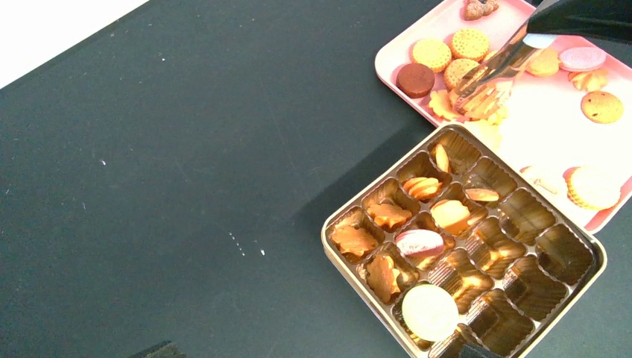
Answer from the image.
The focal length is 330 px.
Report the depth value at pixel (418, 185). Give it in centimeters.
Close to 31.1 cm.
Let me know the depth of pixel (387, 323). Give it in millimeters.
Somewhere near 268 mm.
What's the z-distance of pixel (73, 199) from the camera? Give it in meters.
Pixel (73, 199) sits about 0.375 m away.
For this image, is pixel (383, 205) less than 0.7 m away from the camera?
Yep
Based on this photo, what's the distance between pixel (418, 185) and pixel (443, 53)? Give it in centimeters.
About 19.6 cm apart.
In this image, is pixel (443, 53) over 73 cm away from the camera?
Nope
